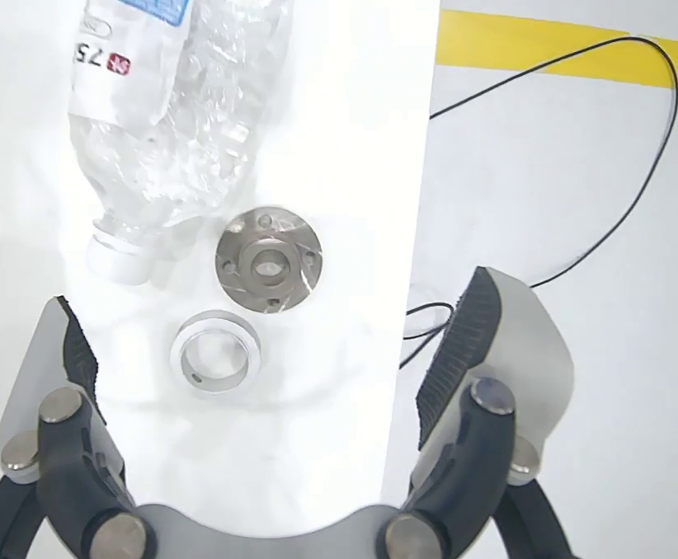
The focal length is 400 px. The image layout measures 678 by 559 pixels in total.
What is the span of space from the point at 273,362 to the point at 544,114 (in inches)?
31.71

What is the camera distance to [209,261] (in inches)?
8.05

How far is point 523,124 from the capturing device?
2.603ft

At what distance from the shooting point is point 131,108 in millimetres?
135

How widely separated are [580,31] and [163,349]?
0.95m

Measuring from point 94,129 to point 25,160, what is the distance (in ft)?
0.23

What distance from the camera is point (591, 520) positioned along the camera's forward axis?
109.6 centimetres

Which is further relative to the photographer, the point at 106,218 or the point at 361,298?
the point at 361,298

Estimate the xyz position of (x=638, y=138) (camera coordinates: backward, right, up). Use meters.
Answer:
(-0.856, 0.617, 0.286)

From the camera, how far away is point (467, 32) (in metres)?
0.73

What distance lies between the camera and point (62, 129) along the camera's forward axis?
0.17m

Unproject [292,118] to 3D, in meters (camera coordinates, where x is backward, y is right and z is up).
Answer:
(-0.191, -0.024, 0.078)

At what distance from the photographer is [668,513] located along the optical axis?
3.809 ft

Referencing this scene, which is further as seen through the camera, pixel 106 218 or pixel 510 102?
pixel 510 102

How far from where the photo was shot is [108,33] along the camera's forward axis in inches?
4.83

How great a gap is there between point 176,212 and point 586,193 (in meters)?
0.91

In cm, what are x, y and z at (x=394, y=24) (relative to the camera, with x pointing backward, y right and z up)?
(-18.8, 2.7, 12.2)

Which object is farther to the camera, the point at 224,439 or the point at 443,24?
the point at 443,24

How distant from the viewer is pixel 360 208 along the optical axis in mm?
212

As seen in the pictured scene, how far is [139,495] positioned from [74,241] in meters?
0.16

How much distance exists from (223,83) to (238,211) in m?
0.07

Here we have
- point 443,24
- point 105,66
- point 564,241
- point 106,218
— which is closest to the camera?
point 105,66

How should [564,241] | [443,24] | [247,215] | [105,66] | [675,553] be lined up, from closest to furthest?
[105,66] → [247,215] → [443,24] → [564,241] → [675,553]
